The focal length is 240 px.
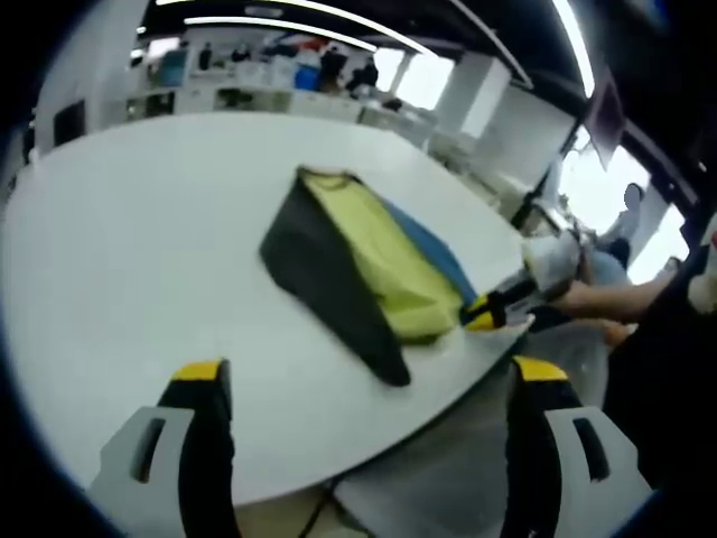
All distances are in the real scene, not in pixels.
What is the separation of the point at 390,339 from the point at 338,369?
0.218 ft

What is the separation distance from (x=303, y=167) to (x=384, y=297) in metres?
0.344

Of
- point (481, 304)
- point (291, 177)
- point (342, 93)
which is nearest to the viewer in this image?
point (481, 304)

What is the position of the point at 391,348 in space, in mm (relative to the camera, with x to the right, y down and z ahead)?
(26, 93, 248)

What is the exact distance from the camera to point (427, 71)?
393.2cm

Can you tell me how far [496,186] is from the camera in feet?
13.831

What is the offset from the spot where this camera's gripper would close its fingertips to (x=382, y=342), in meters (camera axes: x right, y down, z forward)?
(0.019, 0.038, 0.130)

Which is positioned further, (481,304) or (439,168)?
(439,168)

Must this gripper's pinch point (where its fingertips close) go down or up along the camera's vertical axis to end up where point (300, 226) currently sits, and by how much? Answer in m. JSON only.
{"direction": "up", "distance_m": 0.105}

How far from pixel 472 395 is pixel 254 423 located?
0.910 feet

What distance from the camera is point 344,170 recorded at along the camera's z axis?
0.600 m

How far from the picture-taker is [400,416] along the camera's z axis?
21.5cm

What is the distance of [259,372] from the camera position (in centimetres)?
20.0

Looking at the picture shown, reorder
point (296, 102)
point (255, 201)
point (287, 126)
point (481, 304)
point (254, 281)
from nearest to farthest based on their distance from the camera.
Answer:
point (254, 281), point (481, 304), point (255, 201), point (287, 126), point (296, 102)

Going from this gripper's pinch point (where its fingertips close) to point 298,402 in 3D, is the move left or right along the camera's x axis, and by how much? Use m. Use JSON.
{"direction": "left", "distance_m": 0.064}

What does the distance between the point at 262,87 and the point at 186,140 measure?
177.8 centimetres

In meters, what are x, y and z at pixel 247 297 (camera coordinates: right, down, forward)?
(-0.142, 0.041, 0.254)

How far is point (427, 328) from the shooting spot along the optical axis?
281 millimetres

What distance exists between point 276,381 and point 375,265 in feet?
0.642

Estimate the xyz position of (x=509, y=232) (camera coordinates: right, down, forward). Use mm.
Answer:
(514, -109, 754)

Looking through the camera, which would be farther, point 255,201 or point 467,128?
point 467,128

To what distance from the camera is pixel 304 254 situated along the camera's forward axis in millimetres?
319

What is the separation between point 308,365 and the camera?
22.6 cm

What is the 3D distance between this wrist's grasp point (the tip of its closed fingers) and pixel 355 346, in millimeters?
135

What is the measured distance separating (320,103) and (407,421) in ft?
8.389

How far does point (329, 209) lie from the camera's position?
0.417 m

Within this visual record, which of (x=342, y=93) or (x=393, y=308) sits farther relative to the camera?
(x=342, y=93)
